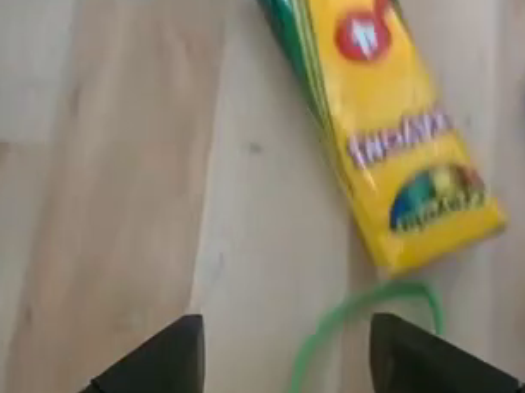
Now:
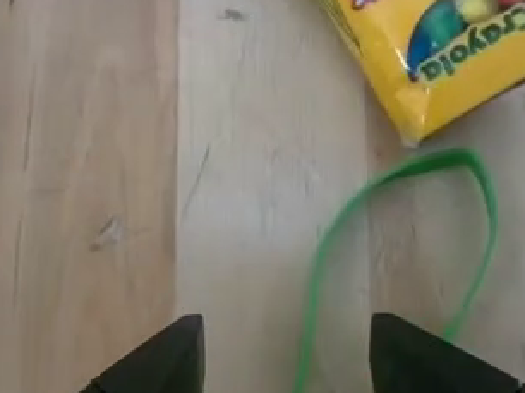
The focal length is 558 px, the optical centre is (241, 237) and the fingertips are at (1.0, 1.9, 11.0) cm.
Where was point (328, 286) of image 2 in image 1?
[307, 382]
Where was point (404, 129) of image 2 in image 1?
[380, 264]
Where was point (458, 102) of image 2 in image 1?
[424, 253]
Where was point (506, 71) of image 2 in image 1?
[462, 235]
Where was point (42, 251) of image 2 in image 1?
[72, 327]
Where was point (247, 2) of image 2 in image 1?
[268, 140]
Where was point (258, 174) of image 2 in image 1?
[260, 281]
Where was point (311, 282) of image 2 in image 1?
[293, 376]
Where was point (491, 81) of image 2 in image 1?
[450, 241]
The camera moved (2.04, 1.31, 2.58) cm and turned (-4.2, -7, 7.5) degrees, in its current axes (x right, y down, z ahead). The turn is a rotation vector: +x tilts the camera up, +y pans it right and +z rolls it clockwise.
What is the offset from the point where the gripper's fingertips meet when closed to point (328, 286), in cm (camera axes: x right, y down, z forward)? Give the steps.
Same point in image 1: (307, 382)
Lens distortion: small
With the camera's turn undone = (307, 382) rotated by (4.2, 7, -7.5) degrees = (392, 328)
Shift in x = 392 - 328 = 64 px
Pixels from centre = 392 - 241 = 151 px
Depth = (focal length · move right - pixels from centre · move ahead) / shift = (558 · 2.04 - 151 · 2.58) / 64 = (1138.32 - 389.58) / 64 = 748.74 / 64 = 11.7 cm
Right of the camera = (x - centre x) · depth / focal length = (328 - 241) · 11.7 / 558 = 1.8 cm
Down from the camera = (y - centre y) · depth / focal length = (286 - 237) · 11.7 / 558 = 1.0 cm
Offset = (right, down, depth) - fingertips = (1.8, 1.0, 11.7) - (1.0, 1.9, 11.0) = (0.8, -0.9, 0.7) cm
Would closing now pinch that exact spot? maybe
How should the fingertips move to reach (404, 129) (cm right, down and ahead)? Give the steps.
Same point in image 1: (380, 264)
Lens distortion: small
With the camera's turn undone = (380, 264) rotated by (4.2, 7, -7.5) degrees = (455, 200)
Shift in y = 200 - 129 = 71 px
Pixels from centre = 200 - 237 = -37 px
Depth = (focal length · move down - pixels from centre · move ahead) / shift = (558 · 1.31 - (-37) · 2.58) / 71 = (730.98 - (-95.46)) / 71 = 826.44 / 71 = 11.6 cm
Right of the camera = (x - centre x) · depth / focal length = (404 - 241) · 11.6 / 558 = 3.4 cm
Down from the camera = (y - centre y) · depth / focal length = (129 - 237) · 11.6 / 558 = -2.2 cm
Offset = (right, down, depth) - fingertips = (3.4, -2.2, 11.6) - (1.0, 1.9, 11.0) = (2.4, -4.1, 0.6) cm
Would closing now pinch that exact spot? no
